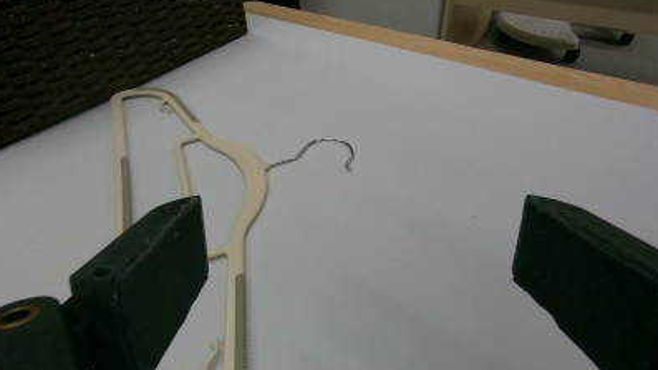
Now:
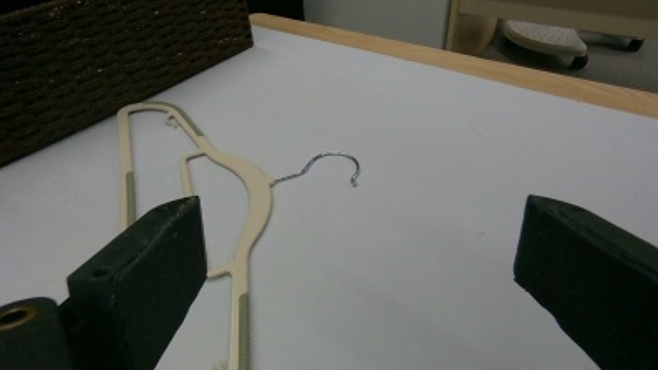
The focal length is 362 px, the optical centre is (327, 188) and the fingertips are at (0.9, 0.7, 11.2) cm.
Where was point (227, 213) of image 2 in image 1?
[223, 197]
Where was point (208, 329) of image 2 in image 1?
[204, 308]
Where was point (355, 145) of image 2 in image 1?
[349, 130]
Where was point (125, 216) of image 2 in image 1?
[120, 201]
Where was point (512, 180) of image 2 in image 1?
[507, 170]
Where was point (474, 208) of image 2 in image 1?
[470, 197]
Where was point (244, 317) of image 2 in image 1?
[240, 297]
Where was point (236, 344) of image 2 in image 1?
[232, 322]
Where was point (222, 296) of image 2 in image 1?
[219, 276]
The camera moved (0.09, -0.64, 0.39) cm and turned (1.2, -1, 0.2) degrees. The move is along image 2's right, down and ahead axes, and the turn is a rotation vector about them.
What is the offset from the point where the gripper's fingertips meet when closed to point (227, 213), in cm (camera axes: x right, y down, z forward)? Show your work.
Match in image 1: (223, 197)
Lens distortion: small
With the camera's turn undone = (223, 197) rotated by (-1.2, 1, -0.2) degrees = (230, 205)
Parallax in y = 205 - 213 = -8 px, too small to triangulate
Depth ≈ 29.5 cm
Right of the camera = (x - centre x) × depth / focal length = (227 - 327) × 29.5 / 362 = -8.1 cm
Down from the camera = (y - centre y) × depth / focal length = (213 - 188) × 29.5 / 362 = 2.0 cm
Offset = (right, down, depth) - fingertips = (-8.1, 2.0, 29.5) - (0.9, 0.7, 11.2) = (-9.0, 1.3, 18.3) cm
Between the fingers? no
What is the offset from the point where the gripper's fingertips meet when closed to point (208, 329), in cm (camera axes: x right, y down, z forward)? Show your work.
Match in image 1: (204, 308)
Lens distortion: small
With the camera's turn undone = (204, 308) rotated by (-1.2, 1, -0.2) degrees = (211, 316)
Parallax in y = 316 - 329 = -13 px
Pixels from centre = 316 - 188 = 128 px
Depth = (focal length × move down - pixels from centre × move ahead) / parallax = (362 × (-0.64) - 128 × 0.39) / (-13) = (-231.68 - 49.92) / (-13) = -281.6 / (-13) = 21.7 cm
Right of the camera = (x - centre x) × depth / focal length = (208 - 327) × 21.7 / 362 = -7.1 cm
Down from the camera = (y - centre y) × depth / focal length = (329 - 188) × 21.7 / 362 = 8.5 cm
Offset = (right, down, depth) - fingertips = (-7.1, 8.5, 21.7) - (0.9, 0.7, 11.2) = (-8.0, 7.8, 10.5) cm
Between the fingers? no
